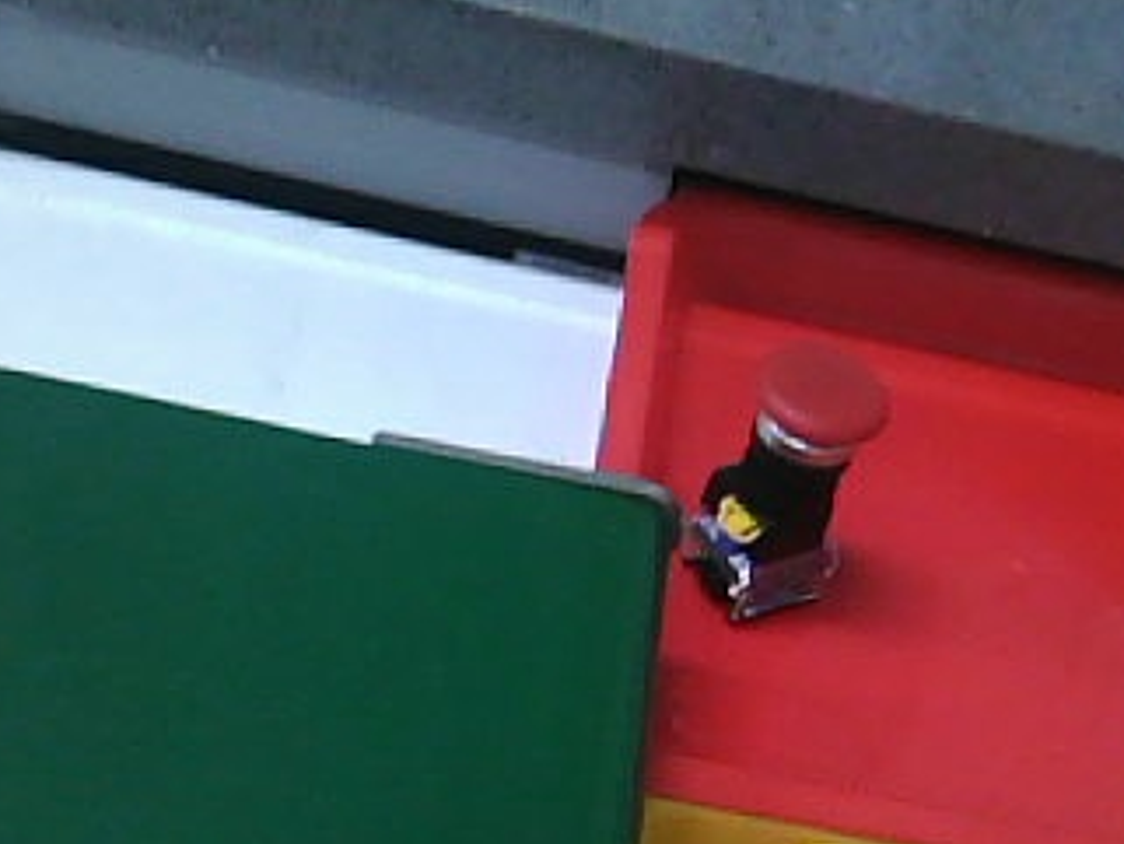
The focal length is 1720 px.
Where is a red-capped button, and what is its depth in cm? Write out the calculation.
Location: (821, 400)
Endpoints: (761, 395), (884, 395)
Span in pixels = 884 - 761 = 123 px
Real span ≈ 3.4 cm
Depth = focal length × real span / span in pixels = 1720 × 3.4 / 123 = 47.5 cm
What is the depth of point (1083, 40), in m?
0.529
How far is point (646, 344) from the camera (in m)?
0.534
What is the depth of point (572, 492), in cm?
42.8
